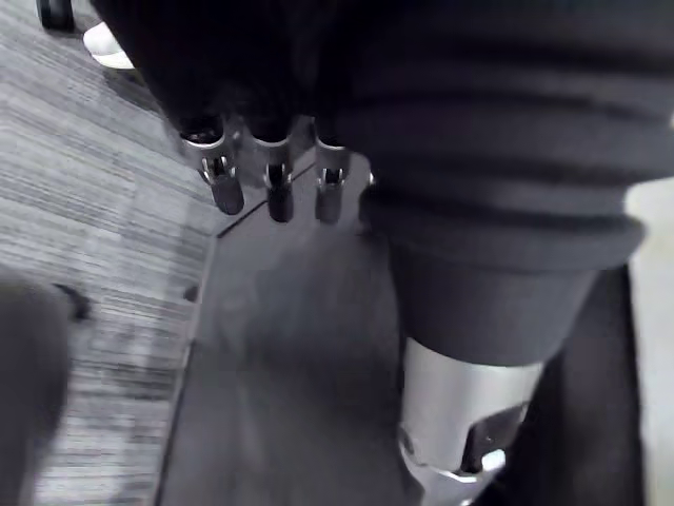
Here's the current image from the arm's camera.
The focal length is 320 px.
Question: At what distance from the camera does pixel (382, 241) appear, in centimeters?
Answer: about 17.9 cm

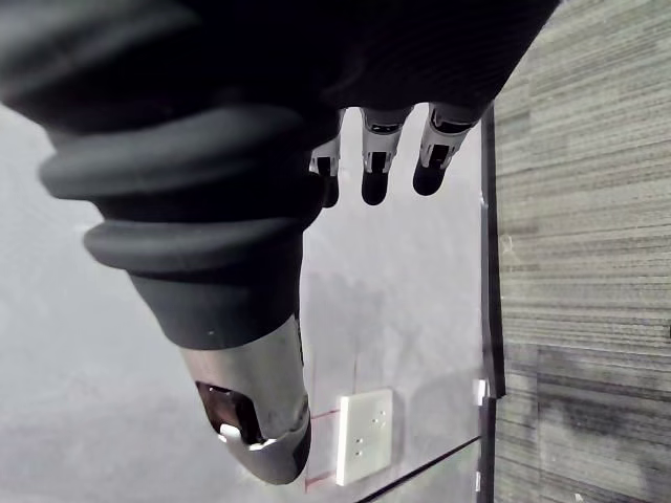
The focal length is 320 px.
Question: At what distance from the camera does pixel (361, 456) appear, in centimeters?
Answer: about 34.9 cm

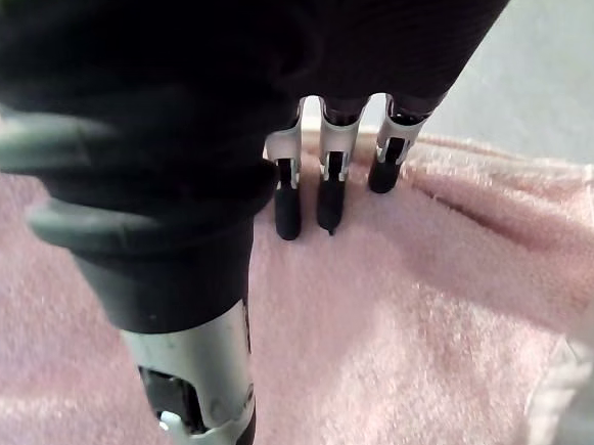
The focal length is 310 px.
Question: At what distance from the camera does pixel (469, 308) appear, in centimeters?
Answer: about 17.0 cm

